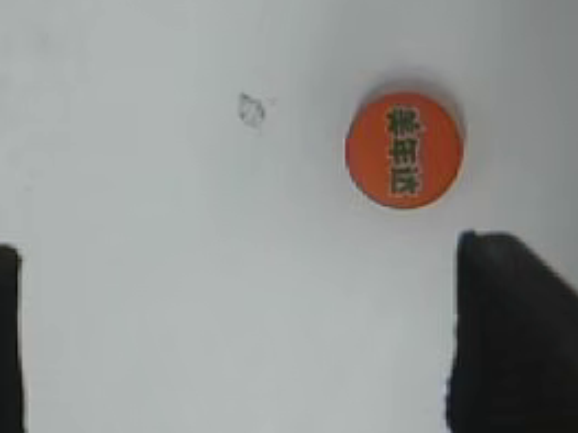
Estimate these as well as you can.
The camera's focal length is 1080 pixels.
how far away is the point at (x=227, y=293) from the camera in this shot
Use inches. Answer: Depth: 11.2 inches.
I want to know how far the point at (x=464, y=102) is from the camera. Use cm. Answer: It's roughly 27.0 centimetres from the lens.
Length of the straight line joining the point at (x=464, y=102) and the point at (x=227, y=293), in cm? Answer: Close to 7.8 centimetres.
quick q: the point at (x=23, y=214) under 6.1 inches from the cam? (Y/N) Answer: N
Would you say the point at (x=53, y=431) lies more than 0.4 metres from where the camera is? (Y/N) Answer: N
